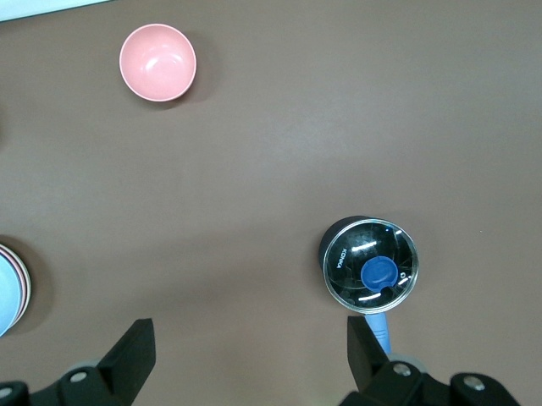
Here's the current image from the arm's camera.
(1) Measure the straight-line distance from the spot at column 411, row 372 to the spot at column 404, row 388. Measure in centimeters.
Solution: About 0.8 cm
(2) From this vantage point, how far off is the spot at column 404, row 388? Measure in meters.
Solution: About 0.095 m
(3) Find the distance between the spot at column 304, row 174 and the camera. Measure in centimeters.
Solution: About 65.4 cm
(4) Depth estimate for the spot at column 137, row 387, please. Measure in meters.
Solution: About 0.129 m
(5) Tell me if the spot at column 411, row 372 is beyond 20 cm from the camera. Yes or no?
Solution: No
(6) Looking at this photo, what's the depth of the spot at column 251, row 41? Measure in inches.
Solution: About 24.9 in
